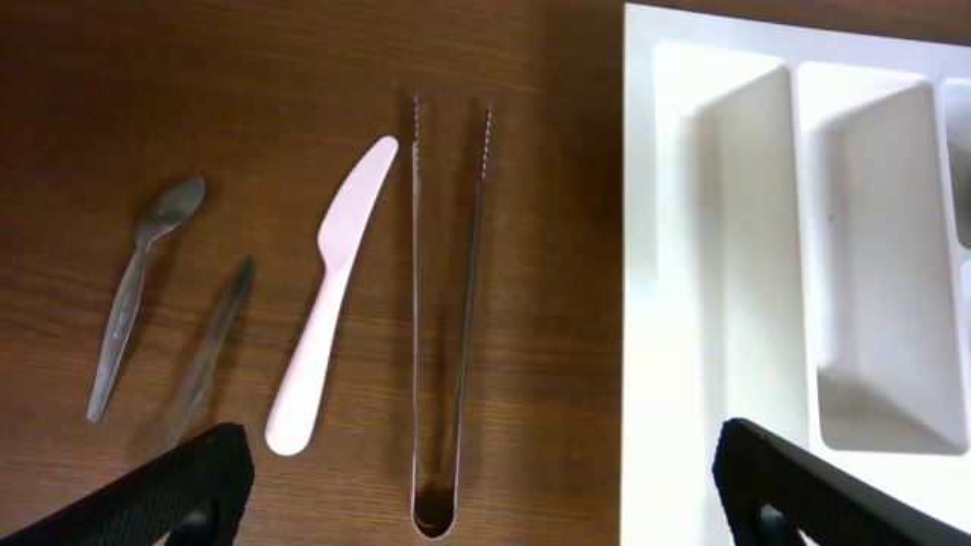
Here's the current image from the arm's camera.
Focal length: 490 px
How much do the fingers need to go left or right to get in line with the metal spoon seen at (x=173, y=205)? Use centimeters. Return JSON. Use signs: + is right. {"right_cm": -16.3}
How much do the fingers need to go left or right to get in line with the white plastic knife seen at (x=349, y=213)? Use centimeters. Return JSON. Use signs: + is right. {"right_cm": -7.3}
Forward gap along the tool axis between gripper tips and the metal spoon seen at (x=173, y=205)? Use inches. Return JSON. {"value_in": 6.8}
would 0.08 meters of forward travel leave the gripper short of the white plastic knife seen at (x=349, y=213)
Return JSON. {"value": true}
